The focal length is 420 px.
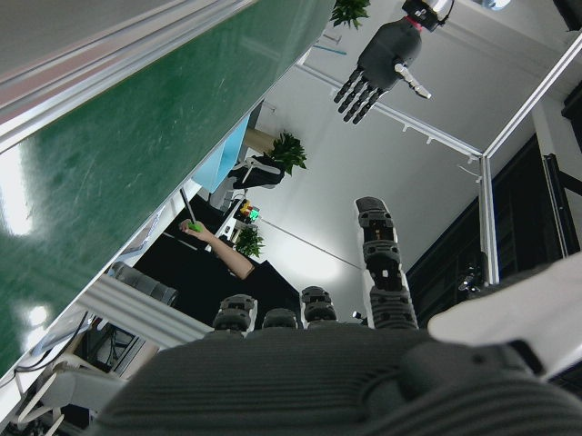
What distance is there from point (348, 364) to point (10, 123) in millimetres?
269

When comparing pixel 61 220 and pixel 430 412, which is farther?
pixel 61 220

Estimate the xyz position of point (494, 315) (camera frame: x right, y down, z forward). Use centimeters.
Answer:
(5.6, 2.6, 11.6)

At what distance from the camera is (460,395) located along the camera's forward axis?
0.270 feet

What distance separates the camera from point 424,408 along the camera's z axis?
0.08m

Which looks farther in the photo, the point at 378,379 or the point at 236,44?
the point at 236,44

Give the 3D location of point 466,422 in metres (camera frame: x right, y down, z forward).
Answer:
(0.033, 0.038, 0.080)

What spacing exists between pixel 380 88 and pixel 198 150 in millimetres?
498

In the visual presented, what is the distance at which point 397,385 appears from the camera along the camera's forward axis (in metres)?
0.10

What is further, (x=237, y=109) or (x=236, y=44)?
(x=237, y=109)

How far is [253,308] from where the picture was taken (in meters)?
0.25

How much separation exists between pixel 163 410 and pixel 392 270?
0.419ft

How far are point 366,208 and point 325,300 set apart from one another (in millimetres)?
60

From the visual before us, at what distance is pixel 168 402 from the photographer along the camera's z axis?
0.10 m

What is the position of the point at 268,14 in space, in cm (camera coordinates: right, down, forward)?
(-3.6, -31.9, 64.8)

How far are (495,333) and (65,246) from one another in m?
0.38

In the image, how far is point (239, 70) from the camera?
63.4 centimetres

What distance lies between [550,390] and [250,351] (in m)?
0.07

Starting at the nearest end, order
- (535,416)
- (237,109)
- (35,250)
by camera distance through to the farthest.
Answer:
(535,416), (35,250), (237,109)

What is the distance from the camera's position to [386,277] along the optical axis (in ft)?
0.64

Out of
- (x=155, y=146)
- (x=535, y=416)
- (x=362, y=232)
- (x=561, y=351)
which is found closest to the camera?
(x=535, y=416)

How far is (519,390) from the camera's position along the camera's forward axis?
3.22 inches

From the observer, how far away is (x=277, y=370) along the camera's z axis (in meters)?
0.10
